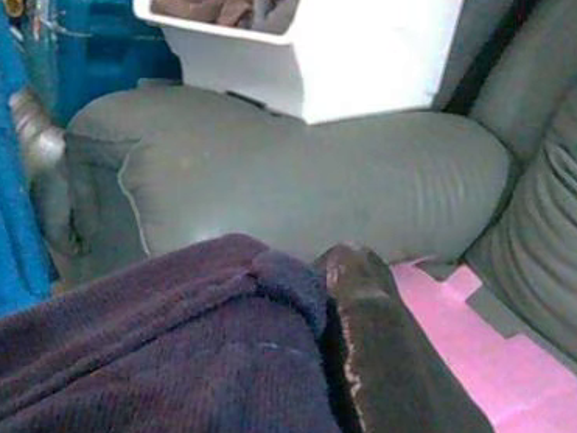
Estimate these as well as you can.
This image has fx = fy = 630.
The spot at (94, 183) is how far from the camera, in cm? The depth is 90.9 cm.
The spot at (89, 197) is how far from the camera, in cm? The depth is 93.1 cm.
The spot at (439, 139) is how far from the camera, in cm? The depth is 93.1 cm.
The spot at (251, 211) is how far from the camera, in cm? The depth is 72.5 cm.
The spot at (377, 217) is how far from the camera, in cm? The depth is 82.4 cm.
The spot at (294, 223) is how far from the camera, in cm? The depth is 75.6 cm.
